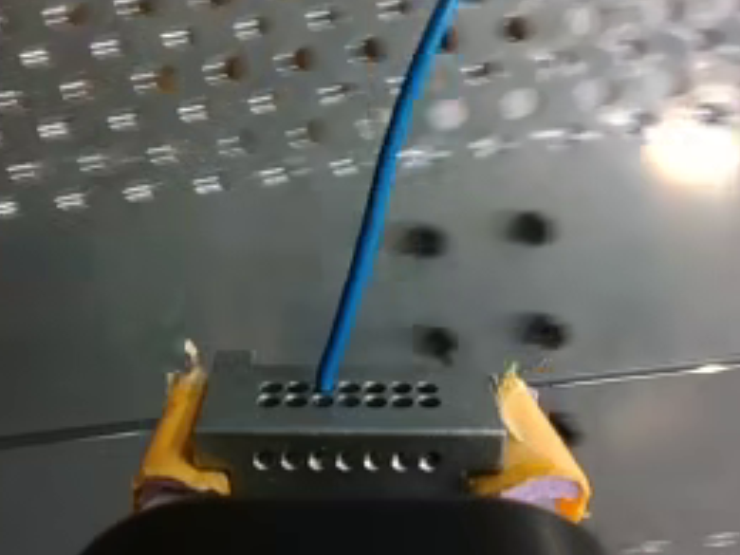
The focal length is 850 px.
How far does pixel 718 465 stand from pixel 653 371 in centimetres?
3.5

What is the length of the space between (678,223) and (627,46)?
5.1cm

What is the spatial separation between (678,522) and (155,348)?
0.164 meters

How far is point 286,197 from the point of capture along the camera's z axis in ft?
0.797

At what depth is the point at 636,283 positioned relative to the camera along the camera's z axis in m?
0.248

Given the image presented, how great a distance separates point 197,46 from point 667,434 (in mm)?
175

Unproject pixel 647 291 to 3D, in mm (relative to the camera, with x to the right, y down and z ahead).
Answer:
(79, 4, 248)

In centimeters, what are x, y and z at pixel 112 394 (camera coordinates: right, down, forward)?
(-7.7, 3.5, 25.3)

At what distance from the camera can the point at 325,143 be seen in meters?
0.240

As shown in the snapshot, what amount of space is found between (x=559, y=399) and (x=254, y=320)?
92 mm

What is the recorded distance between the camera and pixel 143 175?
0.791 ft

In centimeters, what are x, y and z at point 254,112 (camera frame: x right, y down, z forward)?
(-3.2, -4.6, 23.8)

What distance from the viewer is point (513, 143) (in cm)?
24.1

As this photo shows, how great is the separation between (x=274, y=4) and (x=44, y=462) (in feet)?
0.496

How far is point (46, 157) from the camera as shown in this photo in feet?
0.788

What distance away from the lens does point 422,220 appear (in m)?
0.244

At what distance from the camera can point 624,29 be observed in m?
0.236

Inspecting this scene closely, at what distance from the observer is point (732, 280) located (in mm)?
248
